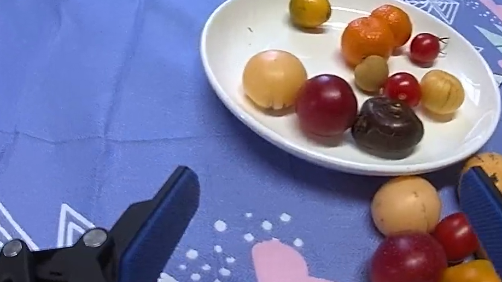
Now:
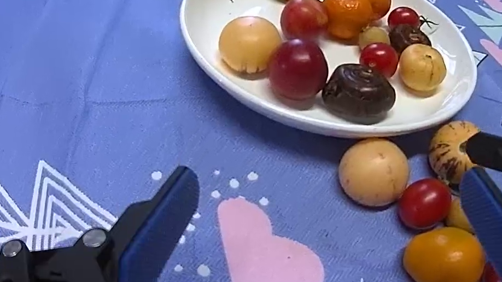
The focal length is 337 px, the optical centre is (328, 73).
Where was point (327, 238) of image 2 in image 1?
[363, 276]
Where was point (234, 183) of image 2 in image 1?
[267, 225]
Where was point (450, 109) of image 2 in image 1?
[477, 141]
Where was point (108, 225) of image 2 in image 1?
hidden
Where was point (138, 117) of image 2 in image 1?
[163, 158]
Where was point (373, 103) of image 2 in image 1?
[403, 138]
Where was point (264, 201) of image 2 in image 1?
[298, 242]
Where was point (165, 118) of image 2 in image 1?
[191, 158]
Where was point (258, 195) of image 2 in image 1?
[292, 236]
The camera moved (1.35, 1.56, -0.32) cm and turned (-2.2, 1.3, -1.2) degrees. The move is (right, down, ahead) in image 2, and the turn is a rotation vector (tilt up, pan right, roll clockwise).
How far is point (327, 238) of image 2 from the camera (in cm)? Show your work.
Match in image 1: (363, 276)
Lens distortion: too large to triangulate
Estimated depth: about 16.6 cm
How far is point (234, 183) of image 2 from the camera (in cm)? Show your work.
Match in image 1: (267, 225)
Lens distortion: too large to triangulate
Estimated depth: about 18.0 cm
